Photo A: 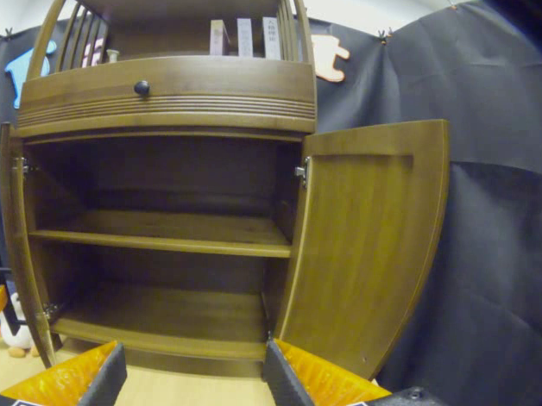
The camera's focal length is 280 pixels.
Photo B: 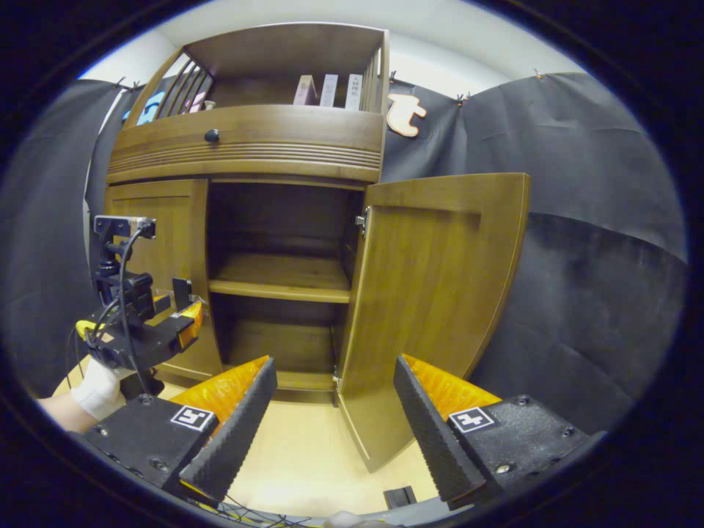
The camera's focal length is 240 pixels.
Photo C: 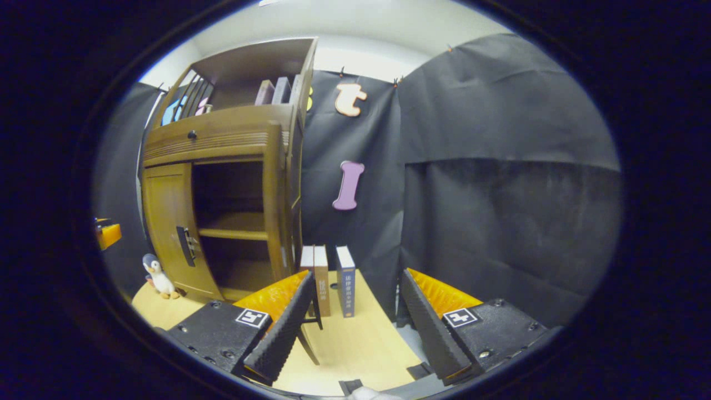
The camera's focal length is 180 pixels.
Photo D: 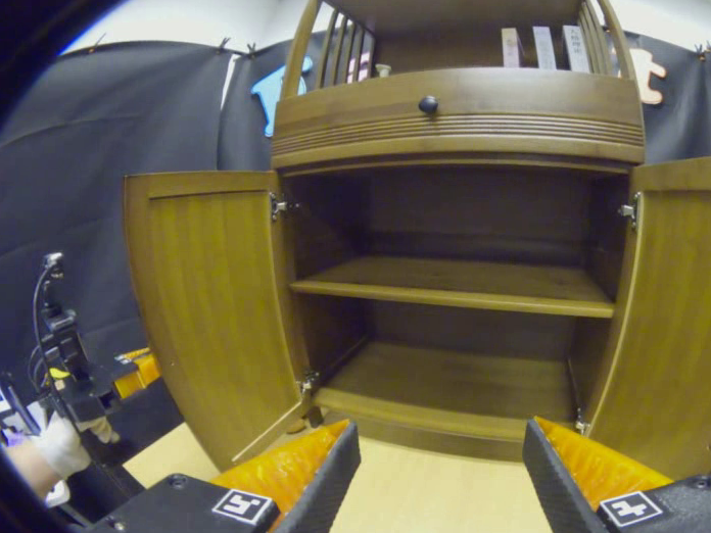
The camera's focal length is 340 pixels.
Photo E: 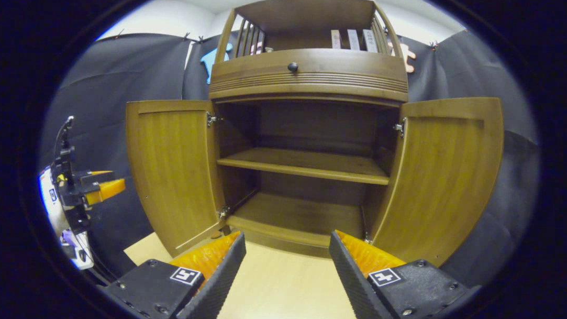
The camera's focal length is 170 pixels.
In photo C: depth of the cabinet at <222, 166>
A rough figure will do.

The camera sees the cabinet at <222, 166> at a depth of 628 mm.

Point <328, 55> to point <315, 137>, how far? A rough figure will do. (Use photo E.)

The segment joining point <328, 55> and point <315, 137> has a length of 451 mm.

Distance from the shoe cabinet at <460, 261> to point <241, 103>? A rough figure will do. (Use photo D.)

The real-world distance between point <241, 103> and the shoe cabinet at <460, 261> is approximately 965 mm.

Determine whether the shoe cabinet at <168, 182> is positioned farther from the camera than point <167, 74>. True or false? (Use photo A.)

True.

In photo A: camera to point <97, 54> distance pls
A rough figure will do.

The picture puts point <97, 54> at a depth of 607 mm.

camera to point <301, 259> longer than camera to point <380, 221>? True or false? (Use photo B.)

True.

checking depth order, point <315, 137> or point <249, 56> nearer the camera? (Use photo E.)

Of point <315, 137> and point <249, 56>, the lower depth value goes to point <249, 56>.

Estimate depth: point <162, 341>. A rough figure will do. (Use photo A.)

The depth at point <162, 341> is 503 mm.

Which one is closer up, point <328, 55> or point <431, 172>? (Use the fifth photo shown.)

Between point <328, 55> and point <431, 172>, the one that comes first in depth is point <431, 172>.

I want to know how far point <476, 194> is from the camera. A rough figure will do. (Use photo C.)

The depth at point <476, 194> is 546 mm.

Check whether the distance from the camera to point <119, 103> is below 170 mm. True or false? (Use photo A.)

False.

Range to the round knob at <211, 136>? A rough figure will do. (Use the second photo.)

From where the picture was taken, the round knob at <211, 136> is about 271 mm away.

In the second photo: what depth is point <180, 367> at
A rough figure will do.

Measured from the camera, point <180, 367> is 404 mm away.

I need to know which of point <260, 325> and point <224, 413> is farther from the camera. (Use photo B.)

Measured from the camera, the farther of point <260, 325> and point <224, 413> is point <260, 325>.

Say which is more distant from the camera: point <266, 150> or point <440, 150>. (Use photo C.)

Checking point <266, 150> against point <440, 150>, the farther from the camera turns out to be point <440, 150>.

